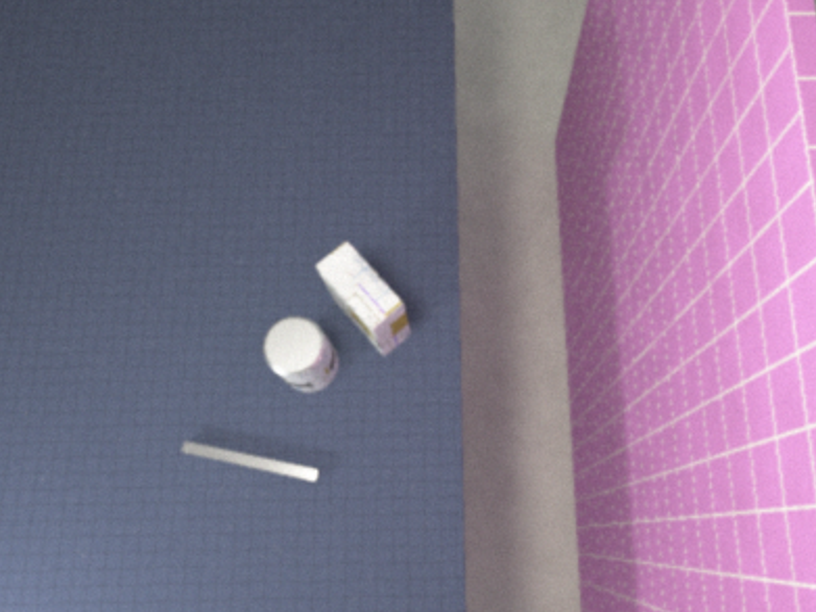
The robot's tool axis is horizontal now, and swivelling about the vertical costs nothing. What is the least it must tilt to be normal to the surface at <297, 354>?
Roughly 90°.
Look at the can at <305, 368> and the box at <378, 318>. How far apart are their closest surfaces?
Roughly 44mm.
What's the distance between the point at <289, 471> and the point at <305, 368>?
Roughly 149mm.
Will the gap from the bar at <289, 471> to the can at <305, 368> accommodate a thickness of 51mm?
Yes.
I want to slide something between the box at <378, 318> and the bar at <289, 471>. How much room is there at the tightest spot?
Roughly 173mm.
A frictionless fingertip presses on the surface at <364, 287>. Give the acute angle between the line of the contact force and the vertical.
Roughly 0°.
